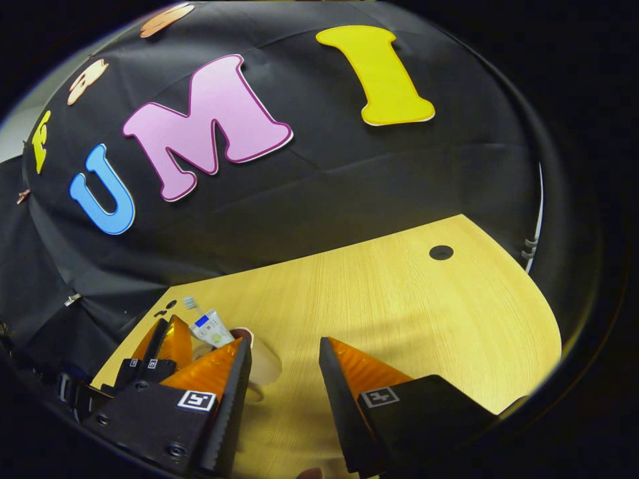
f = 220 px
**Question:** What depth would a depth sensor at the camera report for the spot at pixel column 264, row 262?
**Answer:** 61.0 centimetres

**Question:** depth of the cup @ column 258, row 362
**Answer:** 23.7 centimetres

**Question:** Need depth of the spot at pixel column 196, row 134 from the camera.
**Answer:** 35.7 centimetres

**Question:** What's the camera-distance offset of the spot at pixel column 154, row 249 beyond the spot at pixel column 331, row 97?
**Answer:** 22.2 centimetres

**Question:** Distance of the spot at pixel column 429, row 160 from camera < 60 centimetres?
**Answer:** Yes

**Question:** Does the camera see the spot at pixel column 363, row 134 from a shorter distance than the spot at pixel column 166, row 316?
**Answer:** Yes

